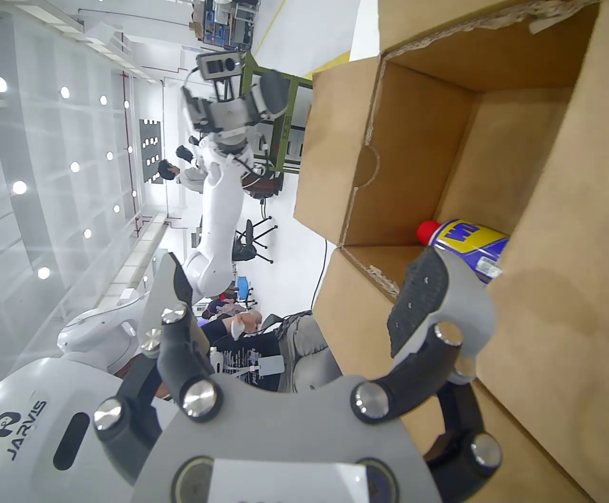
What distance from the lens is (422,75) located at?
0.258 metres

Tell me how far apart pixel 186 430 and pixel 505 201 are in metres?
0.347

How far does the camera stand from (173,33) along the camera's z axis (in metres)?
4.102

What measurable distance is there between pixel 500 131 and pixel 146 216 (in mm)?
6933

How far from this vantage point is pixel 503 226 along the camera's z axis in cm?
24.9

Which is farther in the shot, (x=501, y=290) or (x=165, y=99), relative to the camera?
(x=165, y=99)

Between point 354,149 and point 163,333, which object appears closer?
point 163,333

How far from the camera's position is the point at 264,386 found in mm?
987

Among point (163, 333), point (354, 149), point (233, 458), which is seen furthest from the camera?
point (354, 149)

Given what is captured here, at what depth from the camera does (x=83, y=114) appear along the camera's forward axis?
4.178m

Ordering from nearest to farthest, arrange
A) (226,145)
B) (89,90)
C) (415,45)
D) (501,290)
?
1. (501,290)
2. (415,45)
3. (226,145)
4. (89,90)

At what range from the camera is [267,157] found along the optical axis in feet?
6.563

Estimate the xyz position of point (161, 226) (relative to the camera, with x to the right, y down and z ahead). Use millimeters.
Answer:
(-3401, -466, 5794)

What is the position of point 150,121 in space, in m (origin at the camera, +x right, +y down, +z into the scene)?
(-3.572, -3.092, 5.521)

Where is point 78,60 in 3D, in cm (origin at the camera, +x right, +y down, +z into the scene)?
(-409.6, -353.6, 389.1)

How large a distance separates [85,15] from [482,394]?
6.565 m

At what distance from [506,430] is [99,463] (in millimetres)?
429

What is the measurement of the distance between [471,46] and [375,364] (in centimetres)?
31.2

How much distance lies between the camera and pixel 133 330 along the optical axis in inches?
20.24

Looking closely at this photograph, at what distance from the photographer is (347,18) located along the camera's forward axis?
5.426 ft

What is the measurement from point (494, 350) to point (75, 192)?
603.9cm

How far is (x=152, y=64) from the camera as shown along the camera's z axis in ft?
16.654

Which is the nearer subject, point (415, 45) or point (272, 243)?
point (415, 45)
